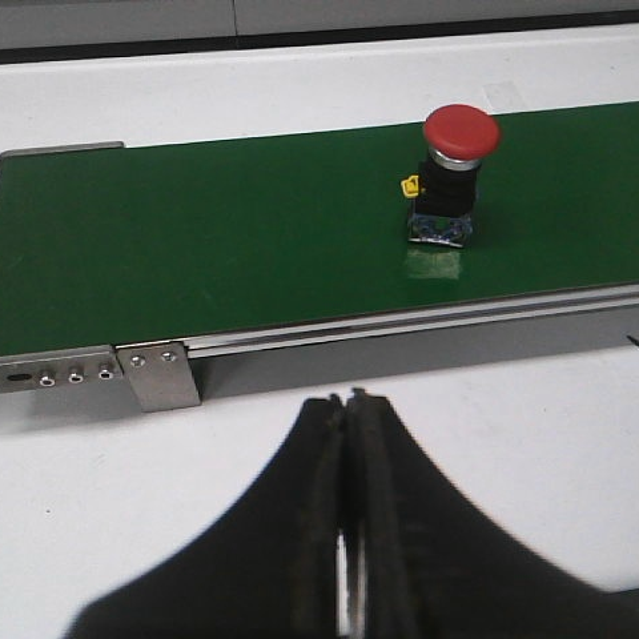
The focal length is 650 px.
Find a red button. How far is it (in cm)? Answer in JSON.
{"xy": [459, 132], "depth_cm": 33.8}
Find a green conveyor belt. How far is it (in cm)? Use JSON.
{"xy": [203, 238], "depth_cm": 37.9}
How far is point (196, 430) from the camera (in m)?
0.384
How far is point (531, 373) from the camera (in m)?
0.412
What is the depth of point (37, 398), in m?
0.393
